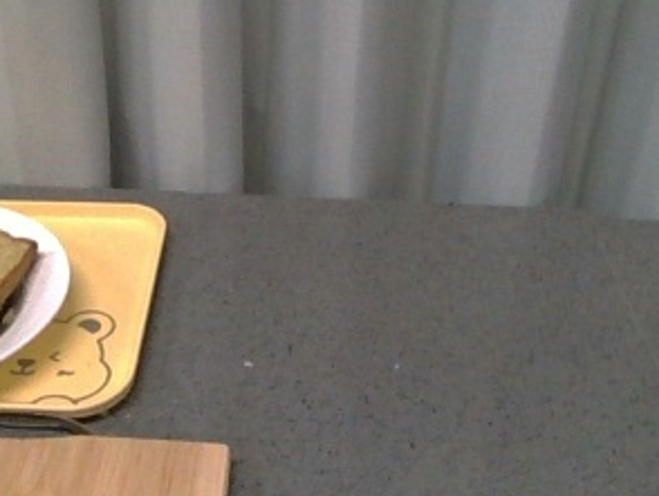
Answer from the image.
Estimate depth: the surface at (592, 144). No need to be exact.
75 centimeters, roughly.
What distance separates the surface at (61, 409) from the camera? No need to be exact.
The camera is 49 centimeters from the surface at (61, 409).
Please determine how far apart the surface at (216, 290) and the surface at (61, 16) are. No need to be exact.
Best guess: 24 centimeters.
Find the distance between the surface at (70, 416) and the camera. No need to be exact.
Roughly 49 centimeters from the viewpoint.
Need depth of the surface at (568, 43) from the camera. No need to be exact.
Maybe 67 centimeters.
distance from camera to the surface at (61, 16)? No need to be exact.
About 64 centimeters from the camera.
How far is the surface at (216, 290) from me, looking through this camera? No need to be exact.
Around 61 centimeters.
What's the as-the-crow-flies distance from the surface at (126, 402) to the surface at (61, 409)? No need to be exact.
Close to 4 centimeters.
